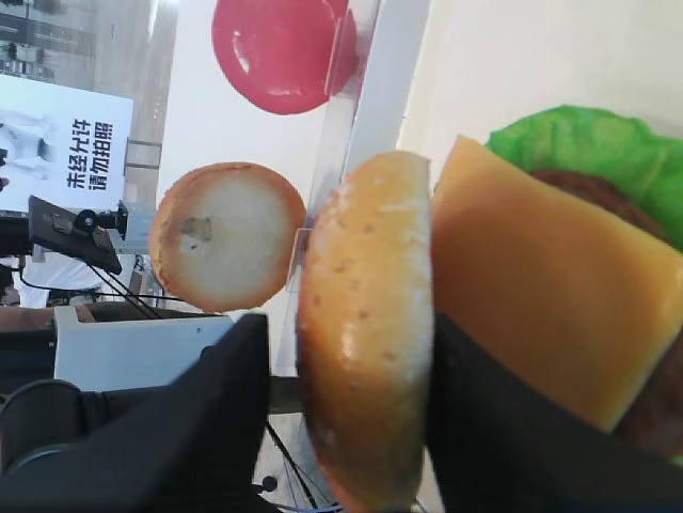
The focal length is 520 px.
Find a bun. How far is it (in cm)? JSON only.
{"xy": [228, 221], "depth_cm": 30.6}
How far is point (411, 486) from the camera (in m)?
0.104
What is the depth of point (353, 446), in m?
0.102
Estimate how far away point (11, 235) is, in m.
1.355
